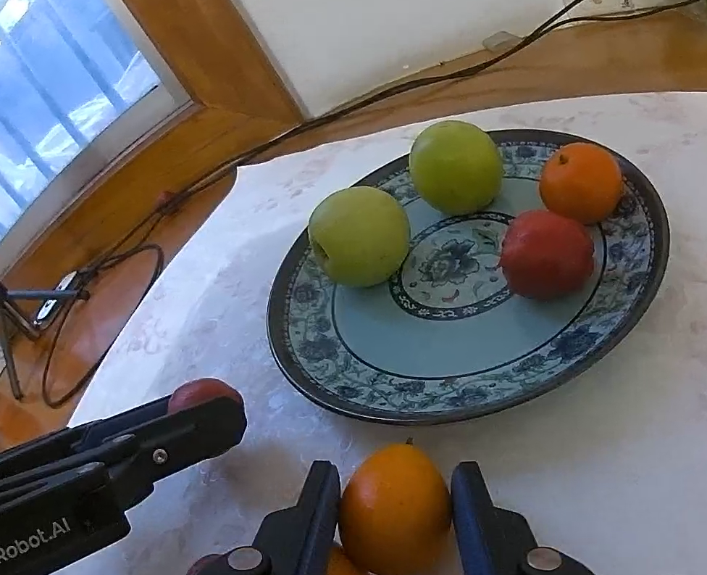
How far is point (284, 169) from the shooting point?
39.5 centimetres

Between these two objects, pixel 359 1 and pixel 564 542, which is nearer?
pixel 564 542

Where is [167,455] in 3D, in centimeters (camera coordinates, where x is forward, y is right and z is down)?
(12.7, -6.1, 5.1)

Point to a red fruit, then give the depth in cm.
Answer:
[546,253], 13.7 cm

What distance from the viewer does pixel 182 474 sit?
185 millimetres

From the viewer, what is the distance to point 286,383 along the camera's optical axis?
0.19 meters

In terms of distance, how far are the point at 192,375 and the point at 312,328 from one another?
8.7cm

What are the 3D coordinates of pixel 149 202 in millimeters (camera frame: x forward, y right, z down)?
(540, -268, -119)

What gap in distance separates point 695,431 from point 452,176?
143mm

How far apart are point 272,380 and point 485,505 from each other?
0.432ft

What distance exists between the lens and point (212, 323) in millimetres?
261

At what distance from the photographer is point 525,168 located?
0.699 ft

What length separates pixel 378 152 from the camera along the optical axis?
0.33 meters

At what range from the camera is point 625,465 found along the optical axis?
103 millimetres

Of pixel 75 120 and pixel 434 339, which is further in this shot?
pixel 75 120

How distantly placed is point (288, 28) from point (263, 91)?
3.09 inches

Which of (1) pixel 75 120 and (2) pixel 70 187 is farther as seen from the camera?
(1) pixel 75 120

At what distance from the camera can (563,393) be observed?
130mm
